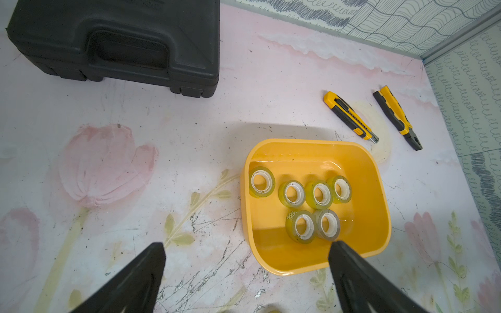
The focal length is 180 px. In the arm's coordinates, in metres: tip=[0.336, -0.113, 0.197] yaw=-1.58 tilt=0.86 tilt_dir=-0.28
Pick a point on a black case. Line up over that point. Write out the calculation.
Black case: pixel (150, 41)
Going straight down, the gripper lands at: (210, 232)
Offset right in the image ≈ -0.105 m
Offset up in the image ≈ 0.231 m
Image right, in the arm's axes = (cos(yaw), sin(yaw)) = (cos(-1.58), sin(-1.58)) = (-0.009, -1.000)
Image up, in the arm's axes = (-sin(yaw), cos(yaw)) = (1.000, -0.009)
Move = offset right · image right + offset up · image up = -0.105 · (-0.009, -1.000) + 0.231 · (1.000, -0.009) = (0.232, 0.103) m
Target = tip + move = (0.336, -0.113) + (0.232, 0.103) = (0.568, -0.010) m
Length of the move = √(0.232² + 0.103²) = 0.254 m
Already lined up (within 0.02 m)? 0.254 ≥ 0.02, so no
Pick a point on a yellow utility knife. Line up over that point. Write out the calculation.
Yellow utility knife: pixel (336, 103)
Going straight down, the gripper lands at: (210, 232)
Offset right in the image ≈ 0.251 m
Offset up in the image ≈ 0.238 m
Image right, in the arm's axes = (cos(yaw), sin(yaw)) = (cos(-1.58), sin(-1.58)) = (-0.009, -1.000)
Image up, in the arm's axes = (-sin(yaw), cos(yaw)) = (1.000, -0.009)
Move = offset right · image right + offset up · image up = 0.251 · (-0.009, -1.000) + 0.238 · (1.000, -0.009) = (0.236, -0.253) m
Target = tip + move = (0.336, -0.113) + (0.236, -0.253) = (0.572, -0.366) m
Length of the move = √(0.236² + (-0.253)²) = 0.346 m
Already lined up (within 0.02 m)? 0.346 ≥ 0.02, so no
